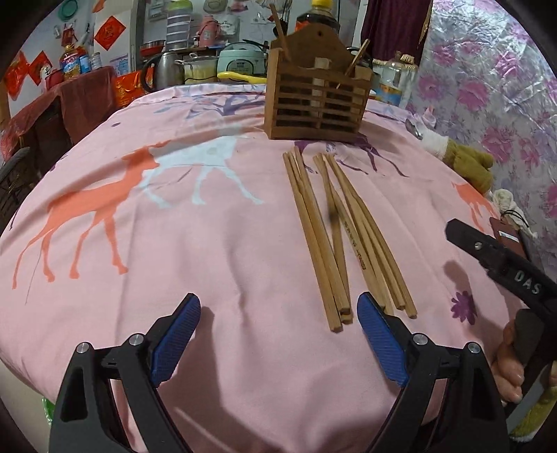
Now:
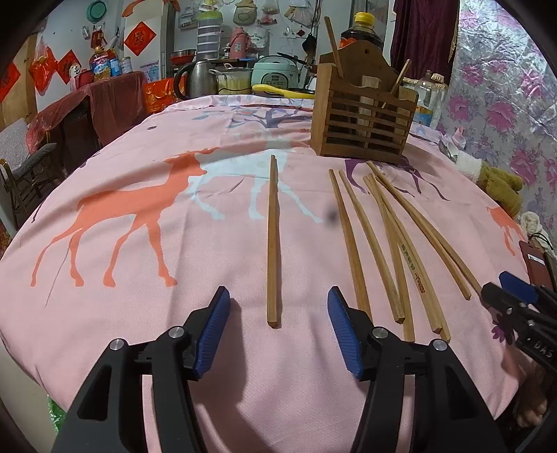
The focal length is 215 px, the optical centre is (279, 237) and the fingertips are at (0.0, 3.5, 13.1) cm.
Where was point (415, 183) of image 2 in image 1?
[371, 160]
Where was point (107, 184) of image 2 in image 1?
[72, 185]
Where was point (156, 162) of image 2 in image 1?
[115, 160]
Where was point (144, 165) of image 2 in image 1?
[105, 163]
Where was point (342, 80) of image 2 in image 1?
[289, 64]
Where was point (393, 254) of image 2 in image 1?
[333, 231]
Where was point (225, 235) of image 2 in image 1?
[170, 222]
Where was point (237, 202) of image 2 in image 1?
[183, 191]
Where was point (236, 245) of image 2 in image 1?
[179, 230]
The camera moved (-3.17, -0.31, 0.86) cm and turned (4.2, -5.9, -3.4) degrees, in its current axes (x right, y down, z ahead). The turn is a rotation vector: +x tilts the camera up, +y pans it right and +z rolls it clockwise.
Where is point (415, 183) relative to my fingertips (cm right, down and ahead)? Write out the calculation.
Same point in image 1: (371, 160)
Lens distortion: too large to triangulate
Depth by eye ~ 26.5 cm
Right of the camera ~ 20.2 cm
Down from the camera ~ -8.1 cm
Offset = (right, down, depth) - fingertips = (20.2, -8.1, 26.5) - (0.0, 3.5, 13.1) = (20.2, -11.6, 13.4) cm
Between the fingers? no
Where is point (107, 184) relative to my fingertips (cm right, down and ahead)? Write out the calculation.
Same point in image 1: (72, 185)
Lens distortion: too large to triangulate
Depth by eye ~ 19.0 cm
Right of the camera ~ -20.8 cm
Down from the camera ~ -6.4 cm
Offset = (right, down, depth) - fingertips = (-20.8, -6.4, 19.0) - (0.0, 3.5, 13.1) = (-20.8, -9.9, 5.9) cm
Between the fingers? no
